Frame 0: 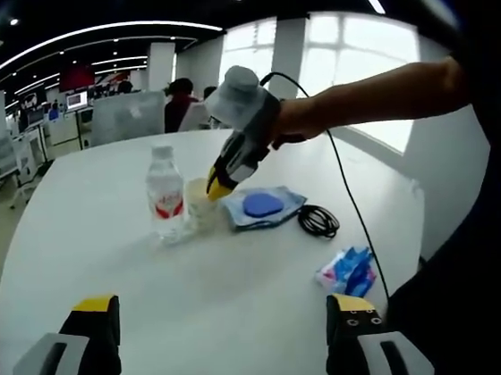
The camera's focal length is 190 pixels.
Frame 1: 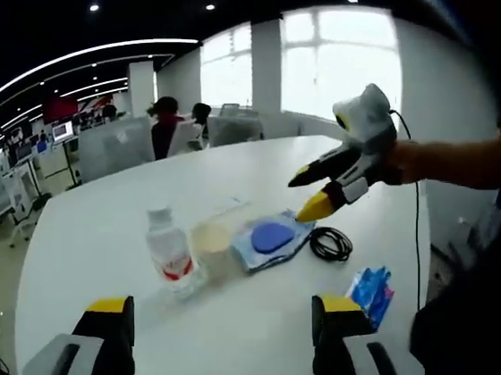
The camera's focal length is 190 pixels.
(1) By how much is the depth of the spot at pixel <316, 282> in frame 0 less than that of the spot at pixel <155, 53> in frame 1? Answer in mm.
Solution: 3753 mm
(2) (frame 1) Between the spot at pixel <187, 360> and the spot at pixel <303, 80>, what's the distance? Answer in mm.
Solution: 3238 mm
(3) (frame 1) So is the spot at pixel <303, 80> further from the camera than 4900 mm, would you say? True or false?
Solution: false
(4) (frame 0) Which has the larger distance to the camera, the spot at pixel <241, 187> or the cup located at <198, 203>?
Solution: the spot at pixel <241, 187>
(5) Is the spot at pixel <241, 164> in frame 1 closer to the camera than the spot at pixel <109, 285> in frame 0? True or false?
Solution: false
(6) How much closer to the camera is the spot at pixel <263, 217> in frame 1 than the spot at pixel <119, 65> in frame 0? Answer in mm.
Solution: 3583 mm
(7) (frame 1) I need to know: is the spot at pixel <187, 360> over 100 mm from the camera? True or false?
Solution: true
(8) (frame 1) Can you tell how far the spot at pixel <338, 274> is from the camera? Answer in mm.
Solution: 330 mm
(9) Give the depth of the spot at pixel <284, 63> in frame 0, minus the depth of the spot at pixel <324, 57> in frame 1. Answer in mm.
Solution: 752 mm
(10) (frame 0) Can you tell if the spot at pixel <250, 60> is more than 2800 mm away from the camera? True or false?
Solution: true
